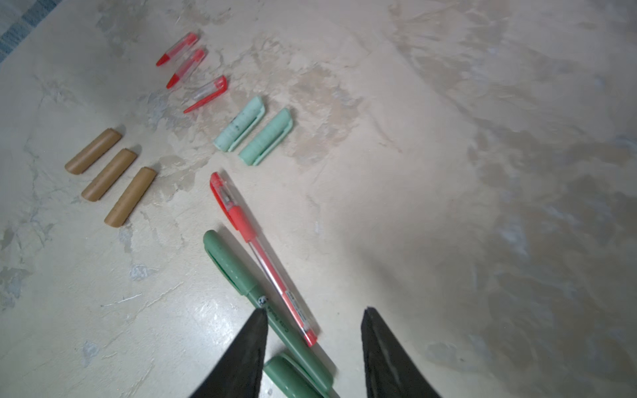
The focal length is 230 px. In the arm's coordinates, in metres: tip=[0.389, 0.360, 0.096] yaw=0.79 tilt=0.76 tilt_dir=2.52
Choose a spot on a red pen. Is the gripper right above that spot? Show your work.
Red pen: at (235, 214)
Where the gripper would land: (328, 299)
Gap right in the image ≈ -0.074 m
Gap up in the image ≈ 0.060 m
Image right, in the arm's axes = (cos(yaw), sin(yaw)) = (cos(0.79), sin(0.79)) = (0.704, 0.710)
Image up, in the arm's axes = (-sin(yaw), cos(yaw)) = (-0.710, 0.704)
Move = gap right × image right + gap up × image up = -0.074 × (0.704, 0.710) + 0.060 × (-0.710, 0.704) = (-0.095, -0.010) m
New position = tip + move = (0.389, 0.360) + (-0.095, -0.010) = (0.294, 0.350) m
Length of the move = √((-0.095)² + (-0.010)²) = 0.096 m
Lined up (within 0.02 m)? 0.096 ≥ 0.02, so no
